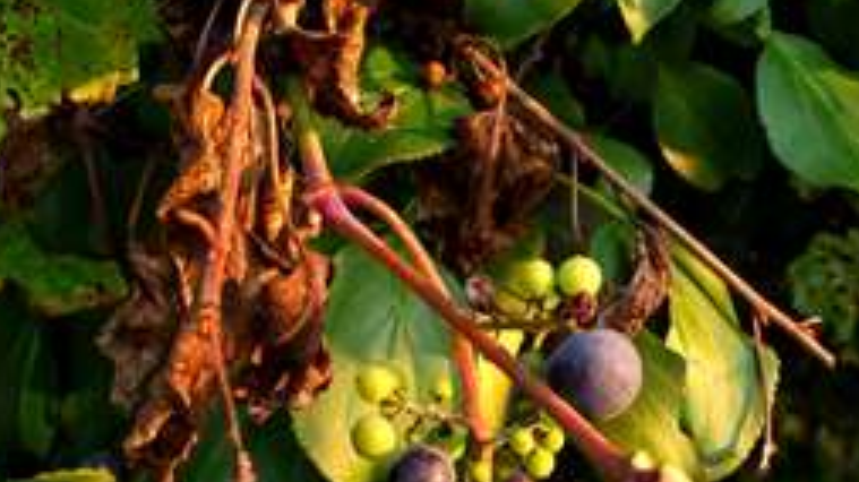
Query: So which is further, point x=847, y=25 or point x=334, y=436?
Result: Point x=847, y=25
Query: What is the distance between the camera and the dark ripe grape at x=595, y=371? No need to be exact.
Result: 15 in
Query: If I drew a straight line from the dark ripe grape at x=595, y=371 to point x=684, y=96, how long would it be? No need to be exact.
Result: 7 in
